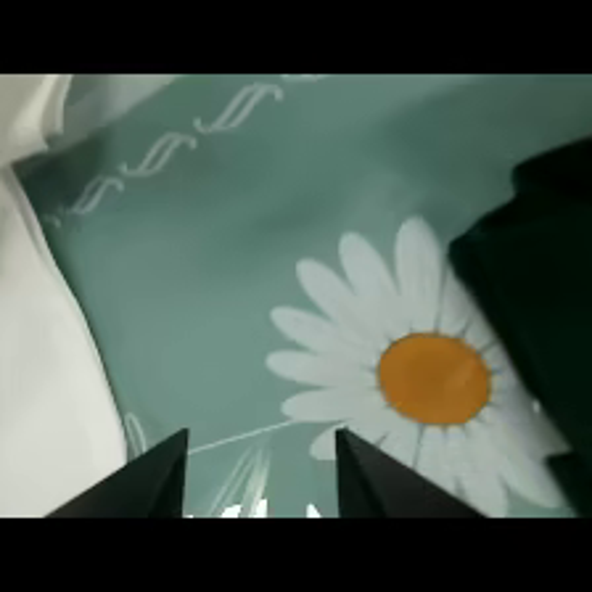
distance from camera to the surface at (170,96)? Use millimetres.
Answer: About 206 mm.
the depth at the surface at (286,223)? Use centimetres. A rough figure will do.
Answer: Looks like 21 cm.
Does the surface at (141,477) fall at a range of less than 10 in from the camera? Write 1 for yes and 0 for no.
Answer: 1
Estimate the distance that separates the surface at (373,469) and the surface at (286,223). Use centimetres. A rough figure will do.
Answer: Best guess: 9 cm.
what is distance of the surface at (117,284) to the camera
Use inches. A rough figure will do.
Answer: Somewhere near 10 in.
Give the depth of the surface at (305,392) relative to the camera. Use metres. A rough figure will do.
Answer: 0.23 m or so.
